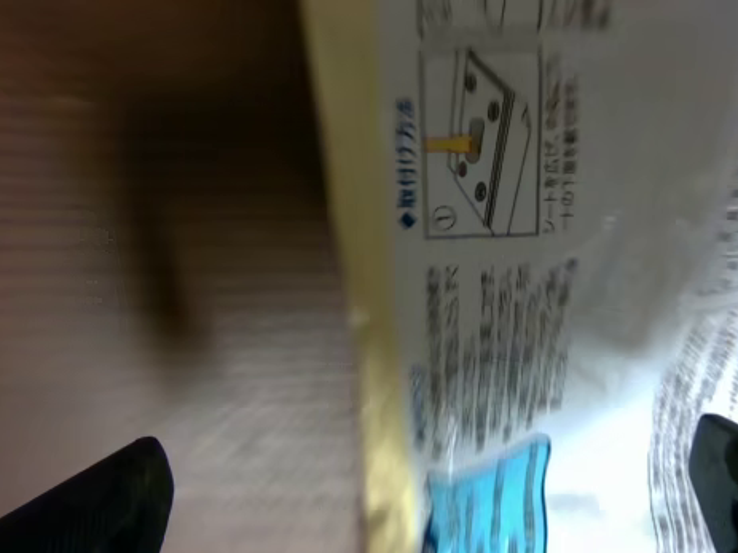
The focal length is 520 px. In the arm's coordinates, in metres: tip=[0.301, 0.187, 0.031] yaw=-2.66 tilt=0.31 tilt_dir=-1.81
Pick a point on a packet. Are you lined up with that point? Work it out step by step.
Packet: pixel (588, 150)
Where the gripper would land: (384, 392)
Offset right in the image ≈ 0.051 m
Offset up in the image ≈ 0.060 m
Image right, in the arm's axes = (cos(yaw), sin(yaw)) = (cos(-2.66), sin(-2.66)) = (-0.886, -0.463)
Image up, in the arm's axes = (-sin(yaw), cos(yaw)) = (0.463, -0.886)
Move = offset right × image right + offset up × image up = 0.051 × (-0.886, -0.463) + 0.060 × (0.463, -0.886) = (-0.017, -0.077) m
Goal = tip + move = (0.301, 0.187) + (-0.017, -0.077) = (0.284, 0.110) m
Length of the move = √((-0.017)² + (-0.077)²) = 0.079 m
Lined up (within 0.02 m)? 0.079 ≥ 0.02, so no
